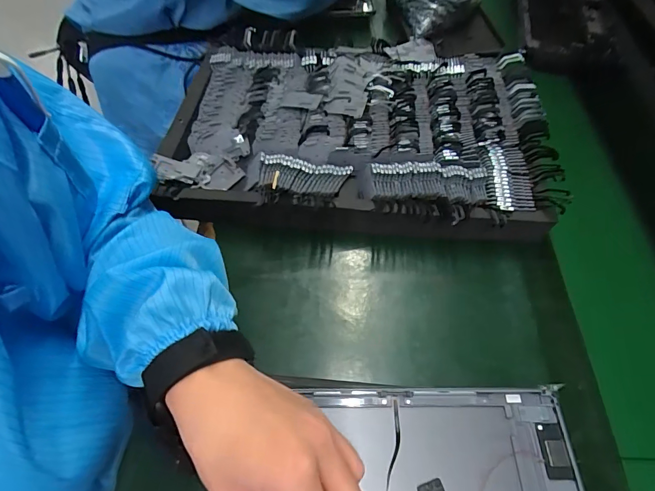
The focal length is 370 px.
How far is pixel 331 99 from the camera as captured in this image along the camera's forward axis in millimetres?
460

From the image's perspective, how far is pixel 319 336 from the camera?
0.350m

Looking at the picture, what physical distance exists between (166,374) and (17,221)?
0.117 m

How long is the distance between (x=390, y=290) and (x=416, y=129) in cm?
19.9

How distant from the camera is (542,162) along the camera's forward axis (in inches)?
15.79

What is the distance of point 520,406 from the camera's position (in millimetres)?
287

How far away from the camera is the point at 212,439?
21.0 cm

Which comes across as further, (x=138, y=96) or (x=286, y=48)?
(x=138, y=96)

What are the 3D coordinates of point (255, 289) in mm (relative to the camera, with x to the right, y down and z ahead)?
(-70, 43, 377)

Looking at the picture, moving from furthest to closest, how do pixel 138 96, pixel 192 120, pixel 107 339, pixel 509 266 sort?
1. pixel 138 96
2. pixel 192 120
3. pixel 509 266
4. pixel 107 339

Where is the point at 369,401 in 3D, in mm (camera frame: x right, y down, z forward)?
(34, 123, 293)

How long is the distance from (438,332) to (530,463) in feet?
0.404

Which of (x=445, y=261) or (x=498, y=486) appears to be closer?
(x=498, y=486)

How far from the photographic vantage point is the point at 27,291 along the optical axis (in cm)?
24.1

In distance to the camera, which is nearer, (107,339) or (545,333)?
(107,339)

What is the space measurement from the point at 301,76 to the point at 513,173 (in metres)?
0.292

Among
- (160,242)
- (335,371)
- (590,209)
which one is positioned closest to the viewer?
(160,242)

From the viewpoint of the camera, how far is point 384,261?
1.308 feet

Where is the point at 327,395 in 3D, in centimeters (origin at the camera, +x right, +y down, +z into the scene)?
(0.1, 11.7, 29.3)

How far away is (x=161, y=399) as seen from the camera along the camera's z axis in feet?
0.749

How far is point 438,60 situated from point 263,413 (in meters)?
0.496

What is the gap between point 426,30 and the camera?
617 mm

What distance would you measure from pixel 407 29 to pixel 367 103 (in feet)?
0.831
